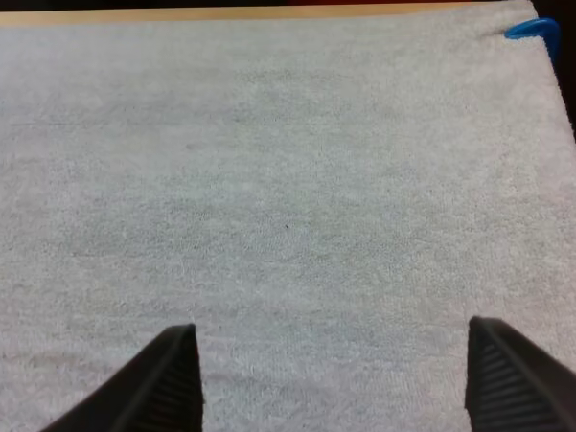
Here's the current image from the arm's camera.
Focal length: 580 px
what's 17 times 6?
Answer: 17 times 6 is 102.
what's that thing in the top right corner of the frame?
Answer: It's a small, glossy blue object, only partly in view, and I can't tell exactly what it is.
Give me the range from the camera to the white mat @ (x=294, y=163). Tell me briefly.
Answer: About 49.2 cm from the camera.
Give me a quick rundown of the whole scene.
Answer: A pale grey-white cloth or mat fills most of the view, with a tan edge and dark background along the top. Two blurry black gripper fingers poke in at the bottom left and bottom right. The middle of the surface is clear apart from a tiny dark speck, and part of something blue shows at the top right.
How far into the scene is the surface at (x=384, y=118), counting from the camera? Tell me briefly.
Answer: 52.5 cm.
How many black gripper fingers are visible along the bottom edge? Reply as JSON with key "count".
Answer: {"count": 2}
